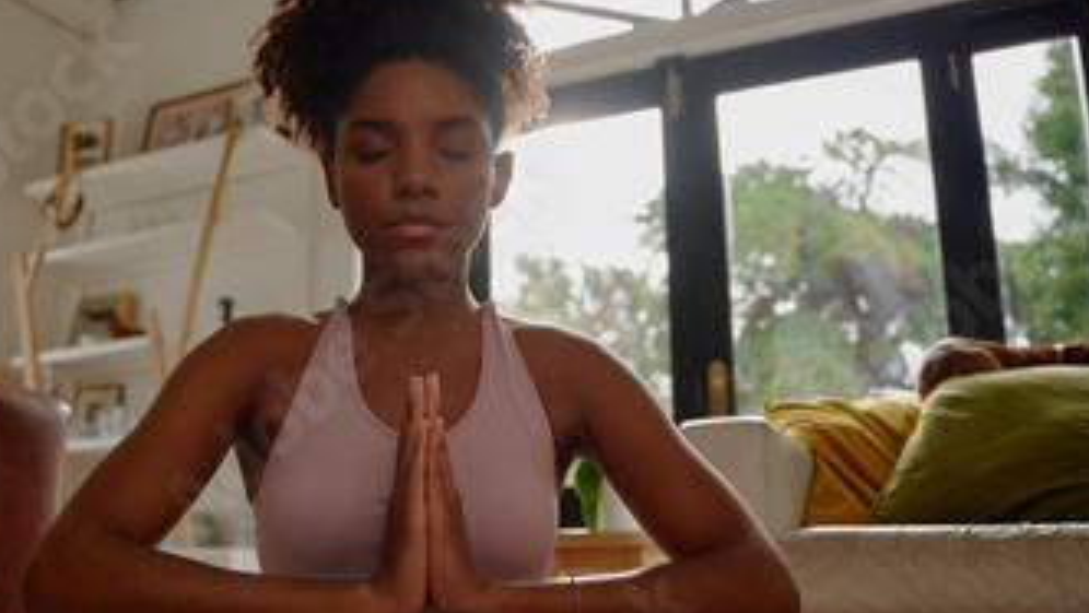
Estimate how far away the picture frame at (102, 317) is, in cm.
484.8
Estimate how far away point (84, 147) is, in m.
4.992
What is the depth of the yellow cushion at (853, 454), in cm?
218.6
